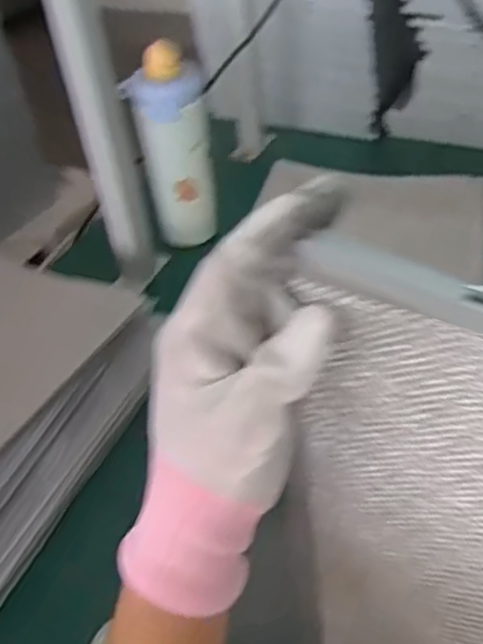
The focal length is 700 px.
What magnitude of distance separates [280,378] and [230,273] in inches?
1.67

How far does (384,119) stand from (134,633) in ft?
2.91

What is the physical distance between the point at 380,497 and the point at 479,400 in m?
0.08

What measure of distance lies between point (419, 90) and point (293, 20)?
0.692 feet

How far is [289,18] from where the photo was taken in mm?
933

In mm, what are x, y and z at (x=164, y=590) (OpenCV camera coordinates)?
(-30, 106, 289)

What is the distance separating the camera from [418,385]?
0.26m

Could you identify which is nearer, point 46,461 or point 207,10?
point 46,461

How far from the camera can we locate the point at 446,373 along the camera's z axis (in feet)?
0.81

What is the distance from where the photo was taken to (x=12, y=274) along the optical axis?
34.18 inches

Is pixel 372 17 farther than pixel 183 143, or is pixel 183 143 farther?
pixel 372 17

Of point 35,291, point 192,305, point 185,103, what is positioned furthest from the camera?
point 35,291

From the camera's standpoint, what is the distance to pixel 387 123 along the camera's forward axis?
1029 mm

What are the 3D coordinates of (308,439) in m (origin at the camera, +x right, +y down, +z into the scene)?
(0.030, 0.051, 0.309)

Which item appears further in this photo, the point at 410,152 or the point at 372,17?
the point at 410,152

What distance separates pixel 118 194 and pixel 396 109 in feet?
1.56

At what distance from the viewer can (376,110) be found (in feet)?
3.34

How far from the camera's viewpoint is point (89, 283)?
3.125 ft

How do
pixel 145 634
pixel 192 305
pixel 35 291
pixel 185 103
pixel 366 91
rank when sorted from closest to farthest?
pixel 192 305
pixel 145 634
pixel 185 103
pixel 35 291
pixel 366 91

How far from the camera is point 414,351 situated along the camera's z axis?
251 millimetres

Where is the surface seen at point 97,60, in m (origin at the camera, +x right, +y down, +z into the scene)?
(-0.138, -0.252, 0.662)

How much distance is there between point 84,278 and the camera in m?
0.94
